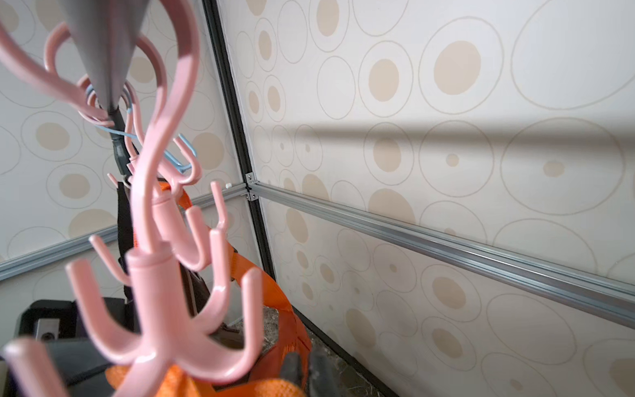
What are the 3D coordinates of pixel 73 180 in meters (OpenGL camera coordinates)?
(-0.589, 0.041, -0.633)

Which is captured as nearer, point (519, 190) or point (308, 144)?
point (519, 190)

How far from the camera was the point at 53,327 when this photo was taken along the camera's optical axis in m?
0.145

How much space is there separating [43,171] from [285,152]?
0.558 metres

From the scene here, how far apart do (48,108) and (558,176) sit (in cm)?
92.3

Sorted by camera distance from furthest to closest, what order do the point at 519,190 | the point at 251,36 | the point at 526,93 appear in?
the point at 251,36 > the point at 519,190 > the point at 526,93

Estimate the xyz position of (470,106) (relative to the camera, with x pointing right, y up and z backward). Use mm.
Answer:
(192, 108, -360)

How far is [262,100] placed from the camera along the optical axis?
0.732 meters

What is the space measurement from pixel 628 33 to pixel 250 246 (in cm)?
94.0

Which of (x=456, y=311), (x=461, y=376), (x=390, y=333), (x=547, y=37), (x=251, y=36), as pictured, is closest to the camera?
(x=547, y=37)

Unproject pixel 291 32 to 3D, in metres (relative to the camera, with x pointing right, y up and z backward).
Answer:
(-0.053, 0.314, -0.566)

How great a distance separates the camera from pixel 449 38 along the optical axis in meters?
0.355

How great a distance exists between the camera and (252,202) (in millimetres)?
937

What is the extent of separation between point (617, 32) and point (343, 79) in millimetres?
332

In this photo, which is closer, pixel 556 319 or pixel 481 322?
pixel 556 319

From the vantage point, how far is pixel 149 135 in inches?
3.25

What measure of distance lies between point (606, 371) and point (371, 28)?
519 millimetres

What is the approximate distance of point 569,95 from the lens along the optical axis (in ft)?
0.951

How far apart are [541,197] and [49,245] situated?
37.56 inches

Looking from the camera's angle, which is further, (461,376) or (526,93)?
(461,376)

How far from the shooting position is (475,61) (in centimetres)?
34.1

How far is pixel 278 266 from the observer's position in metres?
1.001

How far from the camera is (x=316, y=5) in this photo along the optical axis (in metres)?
0.498
